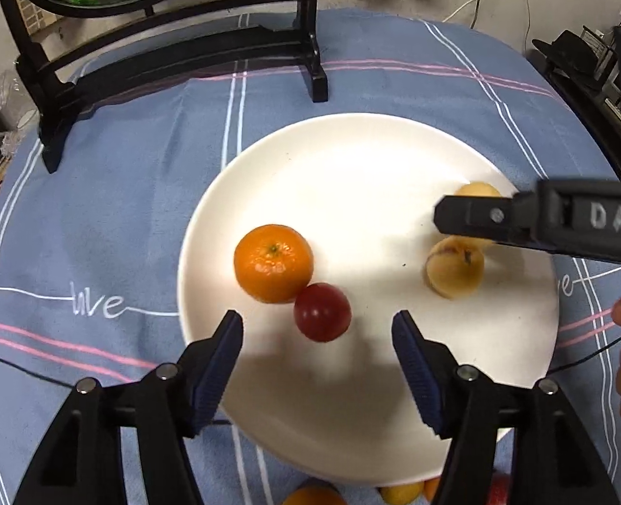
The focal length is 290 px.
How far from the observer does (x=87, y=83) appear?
23.8cm

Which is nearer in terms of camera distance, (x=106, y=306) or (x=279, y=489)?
(x=279, y=489)

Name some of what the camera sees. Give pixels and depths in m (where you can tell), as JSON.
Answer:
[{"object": "white plate", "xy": [340, 175], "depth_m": 0.218}, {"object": "thin black cable", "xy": [30, 373]}, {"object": "red fruit", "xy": [322, 312], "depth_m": 0.150}, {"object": "mandarin", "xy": [274, 263], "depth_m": 0.152}, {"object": "cloth", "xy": [102, 223], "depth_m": 0.205}, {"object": "black wooden stand", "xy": [173, 56], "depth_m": 0.253}]

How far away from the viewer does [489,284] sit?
0.18 meters

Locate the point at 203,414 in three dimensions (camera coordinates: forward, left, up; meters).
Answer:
(0.071, 0.031, -0.047)

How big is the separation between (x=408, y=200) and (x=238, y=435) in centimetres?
20.2

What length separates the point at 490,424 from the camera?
5.3 cm

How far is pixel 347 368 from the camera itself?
164 millimetres

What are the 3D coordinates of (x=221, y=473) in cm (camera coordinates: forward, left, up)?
(13.6, 5.5, -13.6)

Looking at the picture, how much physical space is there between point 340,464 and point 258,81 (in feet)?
1.18

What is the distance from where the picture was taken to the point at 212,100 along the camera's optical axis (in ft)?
0.91

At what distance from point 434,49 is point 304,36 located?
200 mm

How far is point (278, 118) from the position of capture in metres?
0.27

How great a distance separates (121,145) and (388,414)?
332 millimetres

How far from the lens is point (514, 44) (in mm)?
737

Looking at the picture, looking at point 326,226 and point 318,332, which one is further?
point 326,226

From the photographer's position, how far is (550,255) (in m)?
0.16
